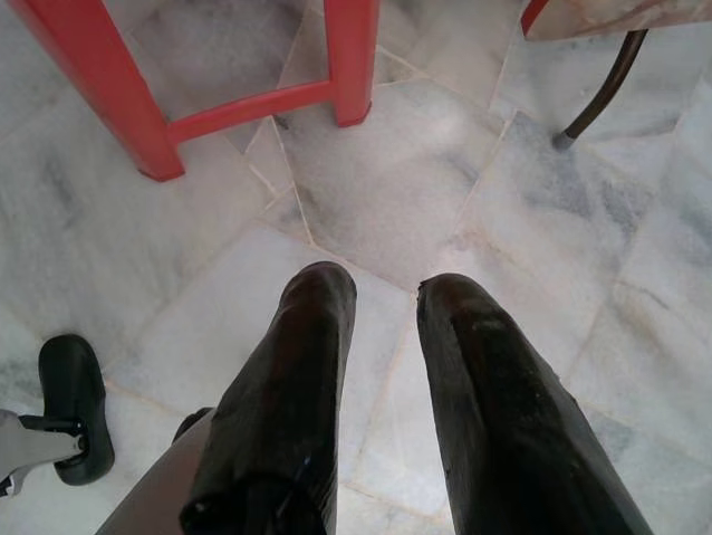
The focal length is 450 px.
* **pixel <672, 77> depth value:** 76 cm
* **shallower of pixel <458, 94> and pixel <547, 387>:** pixel <547, 387>
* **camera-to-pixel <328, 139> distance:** 68 cm
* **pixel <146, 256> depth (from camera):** 64 cm
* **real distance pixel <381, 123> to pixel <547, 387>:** 67 cm
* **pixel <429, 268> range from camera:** 69 cm
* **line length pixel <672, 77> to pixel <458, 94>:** 38 cm
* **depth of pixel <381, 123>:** 69 cm
